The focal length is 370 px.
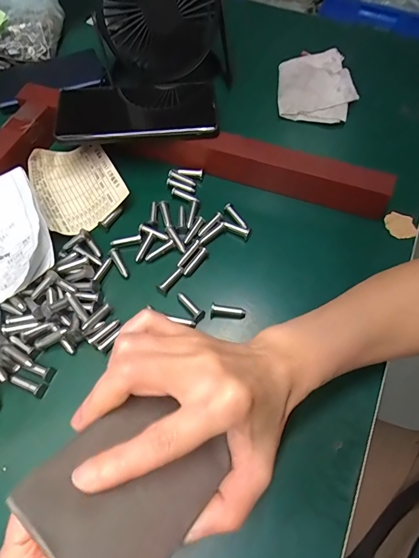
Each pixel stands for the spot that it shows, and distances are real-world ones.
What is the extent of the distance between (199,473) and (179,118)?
1.578 feet

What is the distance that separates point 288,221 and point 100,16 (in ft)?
0.931

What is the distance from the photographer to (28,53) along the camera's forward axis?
45.5 cm

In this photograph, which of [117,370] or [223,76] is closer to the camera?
[117,370]

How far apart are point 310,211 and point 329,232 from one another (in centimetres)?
3.1

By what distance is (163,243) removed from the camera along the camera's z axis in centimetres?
35.3

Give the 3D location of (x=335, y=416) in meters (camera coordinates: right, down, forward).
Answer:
(0.097, 0.106, 0.285)

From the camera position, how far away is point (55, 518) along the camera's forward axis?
0.500 feet

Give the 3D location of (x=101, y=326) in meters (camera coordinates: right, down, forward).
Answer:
(-0.091, 0.040, 0.311)

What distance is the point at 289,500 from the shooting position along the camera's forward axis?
0.255 m

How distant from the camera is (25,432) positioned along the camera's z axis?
28.5 centimetres

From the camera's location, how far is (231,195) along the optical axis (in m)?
0.396

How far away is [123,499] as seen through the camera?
0.169 meters

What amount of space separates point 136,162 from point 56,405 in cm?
25.2

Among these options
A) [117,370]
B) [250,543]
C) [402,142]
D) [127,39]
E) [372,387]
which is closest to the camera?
[117,370]

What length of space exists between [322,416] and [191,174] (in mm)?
260

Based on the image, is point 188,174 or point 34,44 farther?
point 34,44

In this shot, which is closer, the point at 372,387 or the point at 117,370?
the point at 117,370

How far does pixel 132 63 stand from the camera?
16.24 inches

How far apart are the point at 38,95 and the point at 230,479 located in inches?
16.31

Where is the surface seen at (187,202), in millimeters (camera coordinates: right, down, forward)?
(-23, -78, 372)

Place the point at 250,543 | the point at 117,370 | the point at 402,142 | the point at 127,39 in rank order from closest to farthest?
the point at 117,370 < the point at 250,543 < the point at 127,39 < the point at 402,142

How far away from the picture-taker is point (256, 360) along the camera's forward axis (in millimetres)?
217
